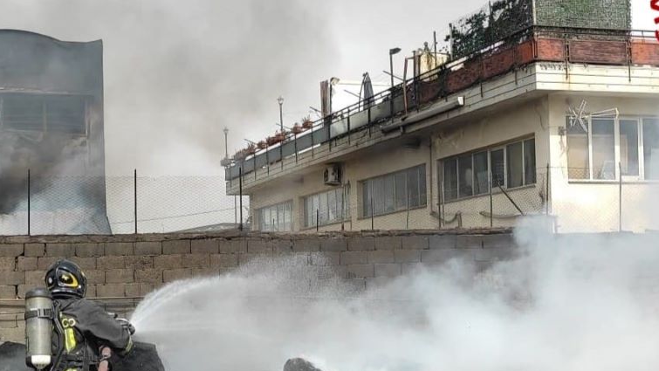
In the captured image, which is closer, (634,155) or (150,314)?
(150,314)

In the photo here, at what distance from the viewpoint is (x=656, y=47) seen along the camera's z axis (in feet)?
63.9

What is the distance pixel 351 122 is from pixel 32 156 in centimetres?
966

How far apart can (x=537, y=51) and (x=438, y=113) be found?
3371 millimetres

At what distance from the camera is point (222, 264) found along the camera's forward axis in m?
12.8

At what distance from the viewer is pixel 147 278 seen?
40.8 feet

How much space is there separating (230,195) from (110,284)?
371 cm

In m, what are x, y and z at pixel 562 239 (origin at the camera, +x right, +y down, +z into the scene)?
(3.33, 0.78, 13.59)

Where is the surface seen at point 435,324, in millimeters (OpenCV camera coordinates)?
(1432, 1884, 12829)

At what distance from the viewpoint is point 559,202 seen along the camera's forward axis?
18583 millimetres

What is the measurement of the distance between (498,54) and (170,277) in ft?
31.9

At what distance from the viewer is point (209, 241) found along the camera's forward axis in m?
12.7

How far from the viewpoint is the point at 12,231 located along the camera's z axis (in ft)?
50.2

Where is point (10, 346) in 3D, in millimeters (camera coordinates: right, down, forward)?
(-3492, 1756, 10209)

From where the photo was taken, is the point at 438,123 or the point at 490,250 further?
the point at 438,123

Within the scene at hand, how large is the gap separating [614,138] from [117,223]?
1040 cm

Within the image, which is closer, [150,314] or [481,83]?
[150,314]

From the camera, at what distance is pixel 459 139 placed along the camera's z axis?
21513 mm

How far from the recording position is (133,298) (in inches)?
486

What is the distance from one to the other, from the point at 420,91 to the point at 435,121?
4.94ft

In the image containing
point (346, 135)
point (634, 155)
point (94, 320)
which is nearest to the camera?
point (94, 320)

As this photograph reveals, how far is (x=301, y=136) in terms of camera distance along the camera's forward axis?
27944mm

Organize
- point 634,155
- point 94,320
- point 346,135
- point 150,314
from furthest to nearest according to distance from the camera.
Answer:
point 346,135 > point 634,155 > point 150,314 > point 94,320
